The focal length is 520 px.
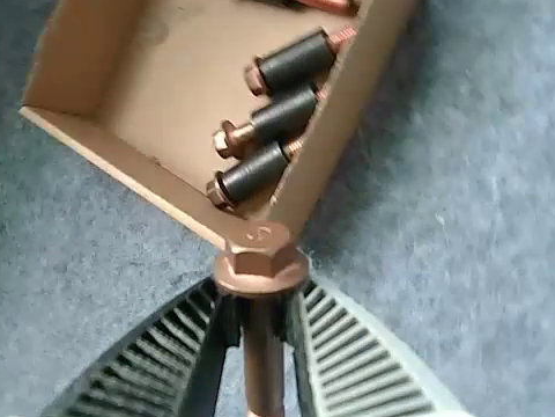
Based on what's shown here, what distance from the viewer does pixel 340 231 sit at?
0.826ft

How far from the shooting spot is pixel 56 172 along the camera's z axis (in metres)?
0.32

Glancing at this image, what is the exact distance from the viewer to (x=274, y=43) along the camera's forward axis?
0.874 ft

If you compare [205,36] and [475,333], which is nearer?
[475,333]

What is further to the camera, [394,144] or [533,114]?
[394,144]

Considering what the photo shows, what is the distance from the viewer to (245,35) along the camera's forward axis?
0.27 m

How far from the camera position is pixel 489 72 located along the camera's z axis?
0.755 ft

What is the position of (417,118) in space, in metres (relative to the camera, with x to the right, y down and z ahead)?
(0.064, -0.041, 0.241)

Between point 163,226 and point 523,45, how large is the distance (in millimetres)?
197

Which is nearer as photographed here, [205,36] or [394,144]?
[394,144]

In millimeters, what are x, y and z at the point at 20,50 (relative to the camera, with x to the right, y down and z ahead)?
(-168, -103, 337)

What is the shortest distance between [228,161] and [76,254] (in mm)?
114

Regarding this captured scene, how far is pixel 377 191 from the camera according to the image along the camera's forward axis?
0.25 meters

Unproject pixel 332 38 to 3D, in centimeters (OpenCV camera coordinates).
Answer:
(2.6, -8.0, 24.7)

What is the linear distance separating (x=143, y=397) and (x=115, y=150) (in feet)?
0.68

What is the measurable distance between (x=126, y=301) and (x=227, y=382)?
0.07 metres

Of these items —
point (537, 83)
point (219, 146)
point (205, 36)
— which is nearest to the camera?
point (537, 83)

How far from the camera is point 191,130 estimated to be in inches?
11.12

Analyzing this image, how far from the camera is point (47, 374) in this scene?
0.31 m

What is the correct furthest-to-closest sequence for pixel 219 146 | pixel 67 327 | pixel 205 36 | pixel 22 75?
pixel 22 75
pixel 67 327
pixel 205 36
pixel 219 146

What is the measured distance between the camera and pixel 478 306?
22.8 centimetres

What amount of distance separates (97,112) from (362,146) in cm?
15.6

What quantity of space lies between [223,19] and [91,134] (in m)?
0.09
